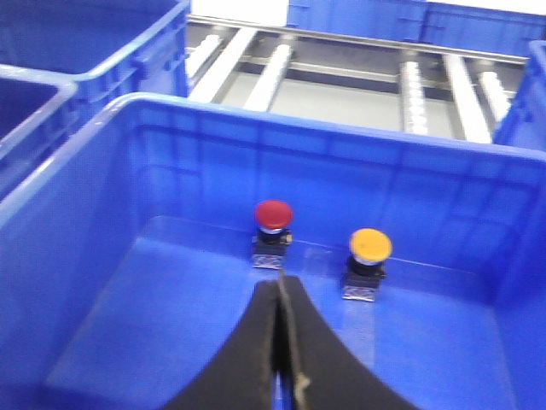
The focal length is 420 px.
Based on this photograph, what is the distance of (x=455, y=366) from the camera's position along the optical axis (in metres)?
0.398

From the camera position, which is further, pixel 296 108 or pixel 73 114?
pixel 296 108

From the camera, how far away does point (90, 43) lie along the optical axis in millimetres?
738

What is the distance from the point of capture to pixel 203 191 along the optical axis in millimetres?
484

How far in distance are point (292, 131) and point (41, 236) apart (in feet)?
0.768

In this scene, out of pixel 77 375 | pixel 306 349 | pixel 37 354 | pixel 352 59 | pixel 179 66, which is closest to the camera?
pixel 306 349

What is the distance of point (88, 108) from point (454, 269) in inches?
17.68

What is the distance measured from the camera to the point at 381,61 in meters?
1.042

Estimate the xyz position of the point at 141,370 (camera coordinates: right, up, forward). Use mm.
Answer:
(-115, -156, 379)

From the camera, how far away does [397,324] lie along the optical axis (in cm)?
42.9

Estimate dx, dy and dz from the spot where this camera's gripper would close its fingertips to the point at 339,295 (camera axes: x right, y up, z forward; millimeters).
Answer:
(72, -75, 336)

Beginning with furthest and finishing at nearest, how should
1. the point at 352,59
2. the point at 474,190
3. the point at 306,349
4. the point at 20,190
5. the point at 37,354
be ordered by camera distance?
the point at 352,59 → the point at 474,190 → the point at 37,354 → the point at 20,190 → the point at 306,349

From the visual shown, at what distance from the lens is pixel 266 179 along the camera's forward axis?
0.454 meters

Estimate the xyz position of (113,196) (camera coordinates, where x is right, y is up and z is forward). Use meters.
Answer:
(-0.157, -0.002, 0.422)

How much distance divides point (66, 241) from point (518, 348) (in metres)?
0.411

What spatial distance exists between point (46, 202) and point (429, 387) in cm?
36.1

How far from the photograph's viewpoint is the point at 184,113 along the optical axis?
42.4 cm

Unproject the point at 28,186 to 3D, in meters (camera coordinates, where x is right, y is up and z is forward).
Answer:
(-0.177, 0.006, 0.310)

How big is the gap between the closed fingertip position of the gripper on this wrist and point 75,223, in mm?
301

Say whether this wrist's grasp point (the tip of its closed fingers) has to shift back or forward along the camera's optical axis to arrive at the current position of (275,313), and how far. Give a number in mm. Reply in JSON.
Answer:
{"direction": "back", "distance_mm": 24}

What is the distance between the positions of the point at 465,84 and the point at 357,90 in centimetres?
24.1

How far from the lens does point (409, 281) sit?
0.470 m

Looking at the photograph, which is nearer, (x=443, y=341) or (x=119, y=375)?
(x=119, y=375)

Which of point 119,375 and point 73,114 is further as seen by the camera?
point 73,114

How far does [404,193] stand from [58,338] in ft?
1.154

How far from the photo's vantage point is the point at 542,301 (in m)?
0.363

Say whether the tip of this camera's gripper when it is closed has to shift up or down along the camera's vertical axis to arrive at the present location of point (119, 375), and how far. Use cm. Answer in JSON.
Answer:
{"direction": "down", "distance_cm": 12.7}
